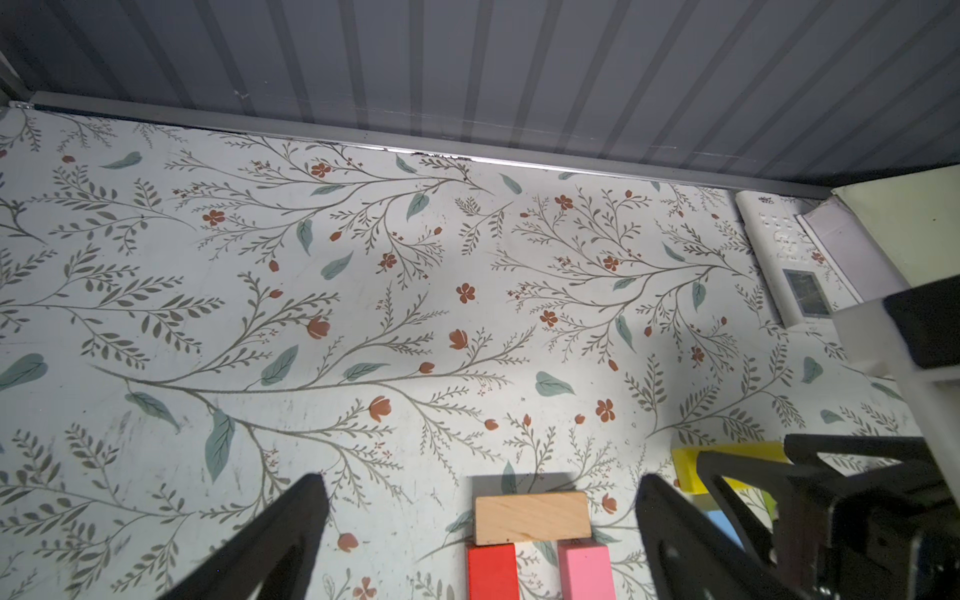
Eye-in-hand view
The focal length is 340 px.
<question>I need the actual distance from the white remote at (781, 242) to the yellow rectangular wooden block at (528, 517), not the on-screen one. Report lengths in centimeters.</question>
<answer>Straight-line distance, the white remote at (781, 242) to the yellow rectangular wooden block at (528, 517): 37 cm.</answer>
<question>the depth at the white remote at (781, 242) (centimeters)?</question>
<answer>The distance from the camera to the white remote at (781, 242) is 35 cm.</answer>
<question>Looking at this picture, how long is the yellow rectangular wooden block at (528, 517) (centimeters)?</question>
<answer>In the real world, the longest dimension of the yellow rectangular wooden block at (528, 517) is about 7 cm.</answer>
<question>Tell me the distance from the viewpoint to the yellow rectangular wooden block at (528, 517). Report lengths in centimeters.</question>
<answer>The distance from the camera to the yellow rectangular wooden block at (528, 517) is 21 cm.</answer>
